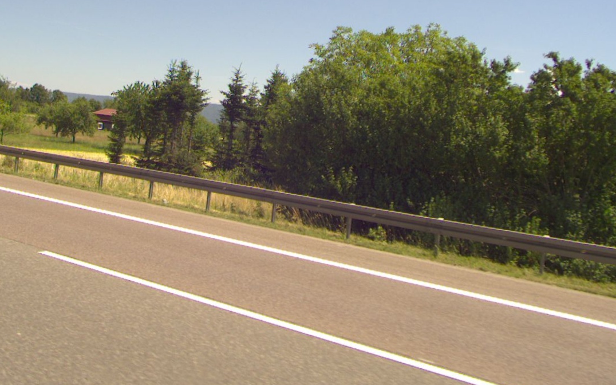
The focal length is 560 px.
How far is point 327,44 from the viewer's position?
133 ft

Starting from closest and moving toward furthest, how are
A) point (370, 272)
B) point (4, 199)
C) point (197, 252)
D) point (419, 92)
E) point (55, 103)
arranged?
point (197, 252), point (370, 272), point (4, 199), point (419, 92), point (55, 103)

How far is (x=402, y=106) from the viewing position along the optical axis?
16.4 m

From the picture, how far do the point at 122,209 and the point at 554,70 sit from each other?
1158 cm

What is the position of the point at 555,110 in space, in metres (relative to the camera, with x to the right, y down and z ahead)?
(6.03, -1.97, 14.58)

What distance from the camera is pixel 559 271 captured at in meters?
13.9

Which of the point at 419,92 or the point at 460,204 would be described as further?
the point at 419,92

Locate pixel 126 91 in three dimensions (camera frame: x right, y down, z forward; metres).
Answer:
(-20.11, -10.63, 60.20)

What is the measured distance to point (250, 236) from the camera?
11.3m

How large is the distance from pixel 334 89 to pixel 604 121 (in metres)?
6.90

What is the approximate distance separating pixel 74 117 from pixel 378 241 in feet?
190

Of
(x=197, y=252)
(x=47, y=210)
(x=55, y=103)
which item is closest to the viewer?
(x=197, y=252)

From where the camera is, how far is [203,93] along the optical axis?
108 feet

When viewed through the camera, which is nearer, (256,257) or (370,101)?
(256,257)

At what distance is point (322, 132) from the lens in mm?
17192

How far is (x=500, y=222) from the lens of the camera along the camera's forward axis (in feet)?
47.4

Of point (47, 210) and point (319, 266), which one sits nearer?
point (319, 266)

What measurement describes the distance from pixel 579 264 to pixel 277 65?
35739 mm

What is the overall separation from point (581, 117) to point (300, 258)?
9178 millimetres

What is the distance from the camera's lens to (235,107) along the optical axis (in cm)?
3914

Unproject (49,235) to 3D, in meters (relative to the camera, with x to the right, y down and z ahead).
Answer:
(-3.85, 0.62, 8.10)

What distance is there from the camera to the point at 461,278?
10.1 m

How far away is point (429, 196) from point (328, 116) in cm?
350
